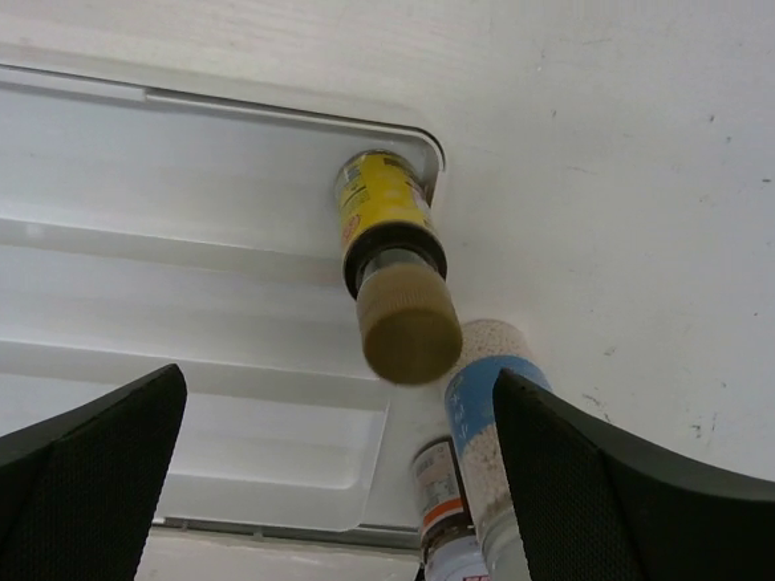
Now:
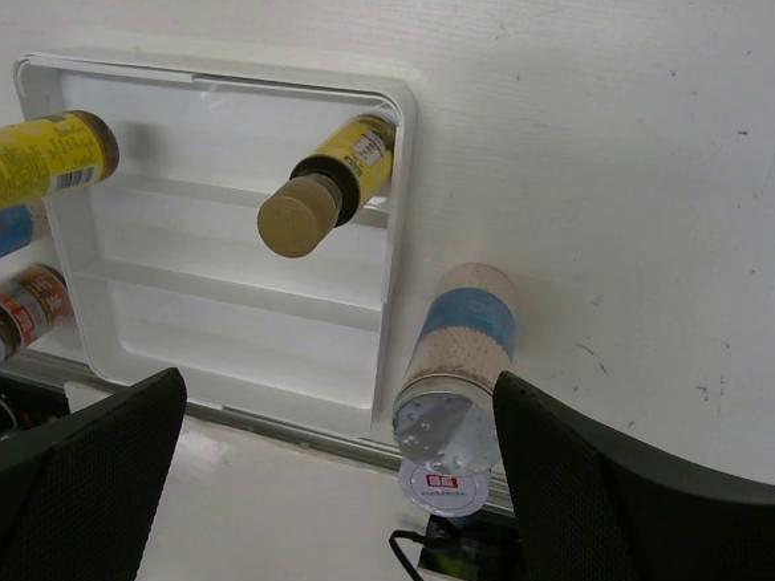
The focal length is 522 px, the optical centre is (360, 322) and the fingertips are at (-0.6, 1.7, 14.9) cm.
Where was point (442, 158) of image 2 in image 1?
[459, 202]
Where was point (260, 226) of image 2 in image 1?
[370, 347]
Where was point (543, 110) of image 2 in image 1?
[576, 152]
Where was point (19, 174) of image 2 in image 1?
out of view
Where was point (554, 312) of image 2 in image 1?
[564, 365]
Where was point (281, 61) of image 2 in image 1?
[263, 76]
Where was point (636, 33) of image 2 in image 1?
[682, 73]
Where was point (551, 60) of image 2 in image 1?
[591, 96]
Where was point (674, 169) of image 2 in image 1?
[700, 216]
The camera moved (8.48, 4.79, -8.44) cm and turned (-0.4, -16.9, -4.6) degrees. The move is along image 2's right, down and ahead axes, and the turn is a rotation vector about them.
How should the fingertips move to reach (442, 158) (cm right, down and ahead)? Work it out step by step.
Same point in image 1: (459, 202)
Lens distortion: small
With the camera's turn undone = (459, 202) rotated by (0.4, 16.9, 4.6) degrees = (645, 200)
Disparity in x = 645 - 442 = 203 px
Pixels from centre = 645 - 360 = 285 px
Depth = (focal length * move right - pixels from centre * move ahead) / disparity = (522 * 8.48 - 285 * (-8.44)) / 203 = (4426.56 - (-2405.4)) / 203 = 6831.96 / 203 = 33.7 cm
Right of the camera = (x - centre x) * depth / focal length = (442 - 360) * 33.7 / 522 = 5.3 cm
Down from the camera = (y - centre y) * depth / focal length = (158 - 322) * 33.7 / 522 = -10.6 cm
Offset = (right, down, depth) - fingertips = (5.3, -10.6, 33.7) - (-0.6, 1.7, 14.9) = (5.9, -12.3, 18.8) cm
If I closed now, would that point be between the fingertips? no
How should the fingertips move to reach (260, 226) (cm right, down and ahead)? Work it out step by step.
Same point in image 1: (370, 347)
Lens distortion: small
With the camera's turn undone = (370, 347) rotated by (0.4, 16.9, 4.6) degrees = (527, 352)
Disparity in x = 527 - 260 = 267 px
Pixels from centre = 527 - 360 = 167 px
Depth = (focal length * move right - pixels from centre * move ahead) / disparity = (522 * 8.48 - 167 * (-8.44)) / 267 = (4426.56 - (-1409.48)) / 267 = 5836.04 / 267 = 21.9 cm
Right of the camera = (x - centre x) * depth / focal length = (260 - 360) * 21.9 / 522 = -4.2 cm
Down from the camera = (y - centre y) * depth / focal length = (226 - 322) * 21.9 / 522 = -4.0 cm
Offset = (right, down, depth) - fingertips = (-4.2, -4.0, 21.9) - (-0.6, 1.7, 14.9) = (-3.6, -5.7, 7.0) cm
If I closed now, would that point be between the fingertips? no
